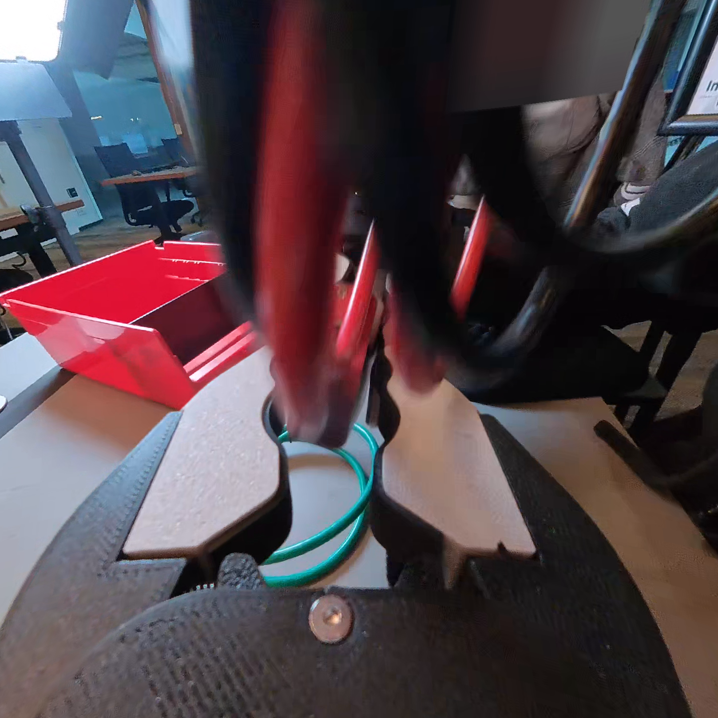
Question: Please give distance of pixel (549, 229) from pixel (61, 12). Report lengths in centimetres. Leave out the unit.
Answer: 80.7

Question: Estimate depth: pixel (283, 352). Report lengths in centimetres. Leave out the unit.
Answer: 6.6

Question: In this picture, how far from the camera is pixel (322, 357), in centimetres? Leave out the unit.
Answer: 7.2

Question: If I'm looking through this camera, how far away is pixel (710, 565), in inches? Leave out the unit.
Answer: 8.1

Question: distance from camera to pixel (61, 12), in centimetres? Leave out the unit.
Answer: 51.3

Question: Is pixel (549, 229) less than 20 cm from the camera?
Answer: Yes

